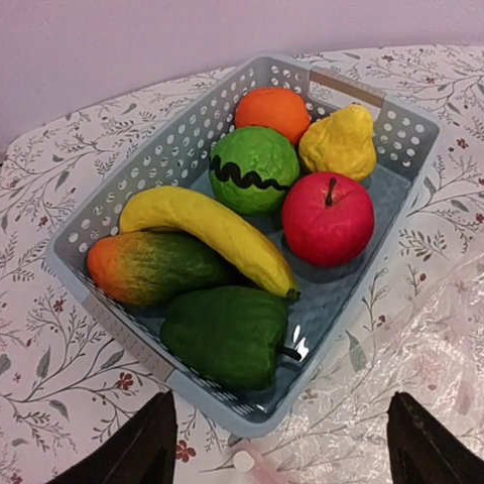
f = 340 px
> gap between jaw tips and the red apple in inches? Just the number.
6.9
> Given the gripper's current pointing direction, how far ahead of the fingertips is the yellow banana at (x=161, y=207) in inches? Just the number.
6.8
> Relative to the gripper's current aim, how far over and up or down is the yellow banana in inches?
3.6 left, then 0.0 up
